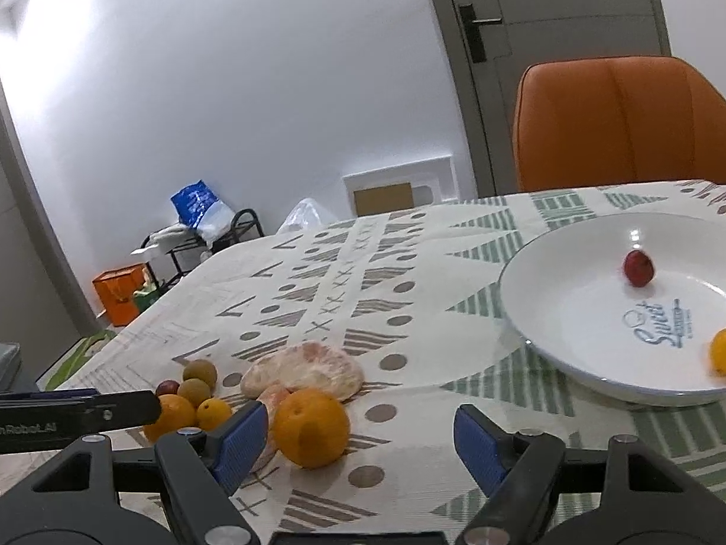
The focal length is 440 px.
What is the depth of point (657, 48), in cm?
116.6
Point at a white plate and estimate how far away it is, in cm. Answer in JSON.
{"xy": [636, 345], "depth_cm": 22.8}
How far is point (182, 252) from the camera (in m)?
2.19
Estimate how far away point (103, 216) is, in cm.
228.5
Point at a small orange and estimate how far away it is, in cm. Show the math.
Pixel: (311, 422)
Edges: (277, 408), (345, 448)
Apparent size = √((345 − 277)² + (448 − 408)²) = 79 px
Physical size ≈ 4.1 cm
Distance = focal length × physical size ÷ apparent size = 440 × 4.1 ÷ 79 = 22.8 cm
